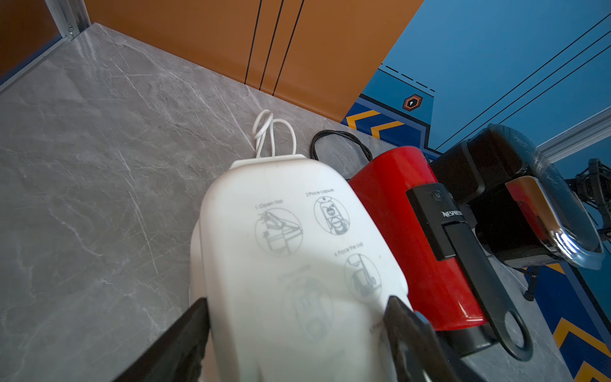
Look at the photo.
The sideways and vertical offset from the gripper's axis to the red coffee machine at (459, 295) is 0.14 metres to the right and 0.08 metres down.
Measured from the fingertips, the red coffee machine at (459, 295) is 0.17 metres away.
